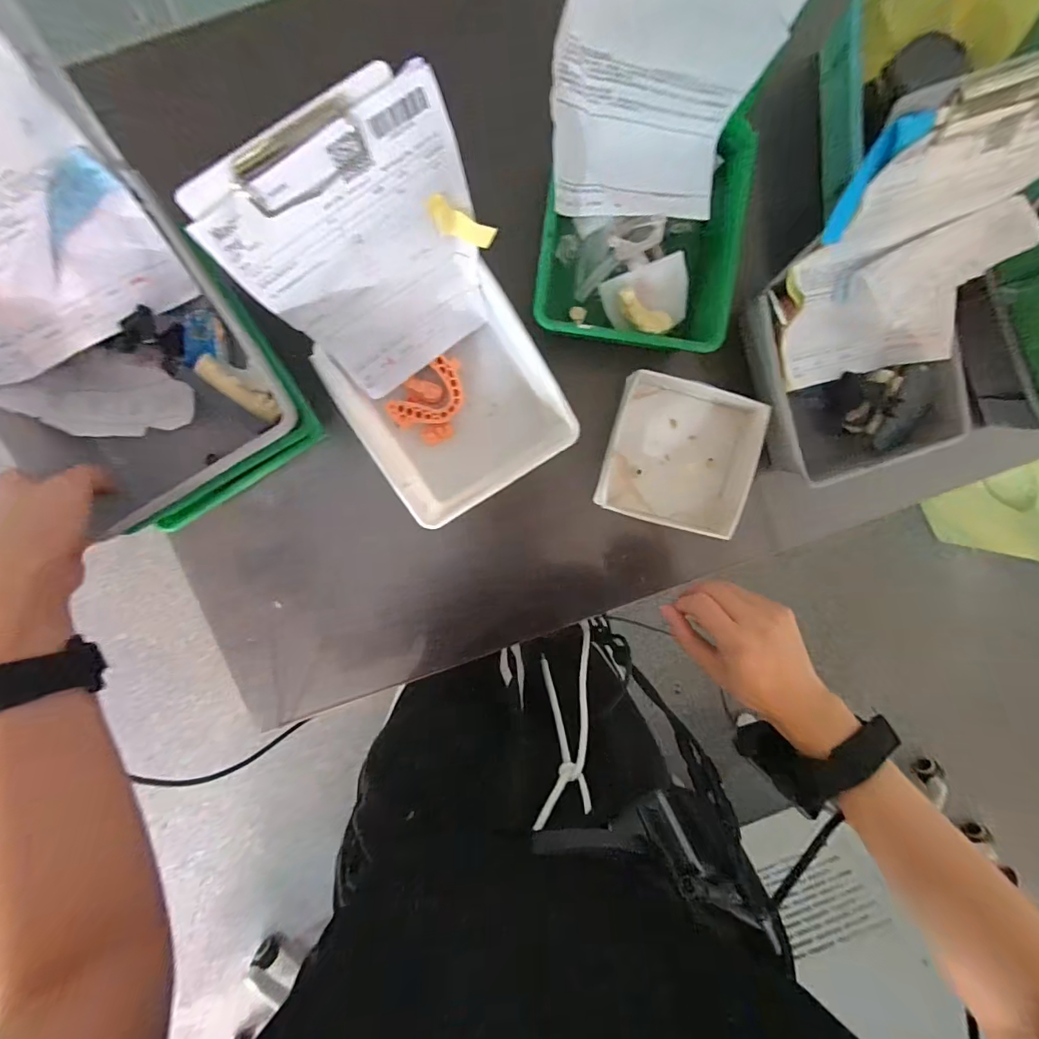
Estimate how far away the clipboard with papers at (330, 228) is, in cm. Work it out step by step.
Edge pixels: (194, 242), (436, 77)
True size: about 20.2 cm
Apparent size = sqrt((436 - 194)^2 + (242 - 77)^2) = 293 px
Focal length: about 480 px
Depth = focal length * true size / apparent size = 480 * 20.2 / 293 = 33.1 cm
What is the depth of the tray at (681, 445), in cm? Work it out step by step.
Edge pixels: (610, 434), (755, 475)
True size: about 14.0 cm
Apparent size = sqrt((755 - 610)^2 + (475 - 434)^2) = 151 px
Depth = focal length * true size / apparent size = 480 * 14.0 / 151 = 44.5 cm
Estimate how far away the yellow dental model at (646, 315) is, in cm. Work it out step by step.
Edge pixels: (619, 294), (672, 328)
True size: about 5.3 cm
Apparent size = sqrt((672 - 619)^2 + (328 - 294)^2) = 63 px
Depth = focal length * true size / apparent size = 480 * 5.3 / 63 = 40.4 cm
